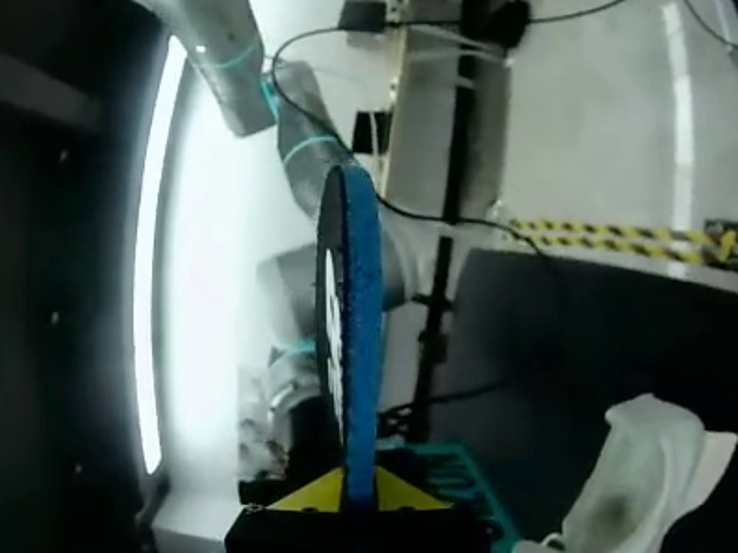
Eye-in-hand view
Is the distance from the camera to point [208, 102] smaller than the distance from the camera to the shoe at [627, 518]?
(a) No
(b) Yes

(a)

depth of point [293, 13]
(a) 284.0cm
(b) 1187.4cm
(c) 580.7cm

(a)

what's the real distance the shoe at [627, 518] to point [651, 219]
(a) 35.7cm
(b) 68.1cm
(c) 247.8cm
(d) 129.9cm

(d)

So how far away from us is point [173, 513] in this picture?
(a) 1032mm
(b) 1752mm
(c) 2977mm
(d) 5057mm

(c)

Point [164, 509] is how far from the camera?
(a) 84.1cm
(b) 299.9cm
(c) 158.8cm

(b)

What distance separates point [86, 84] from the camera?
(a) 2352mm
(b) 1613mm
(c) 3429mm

(a)

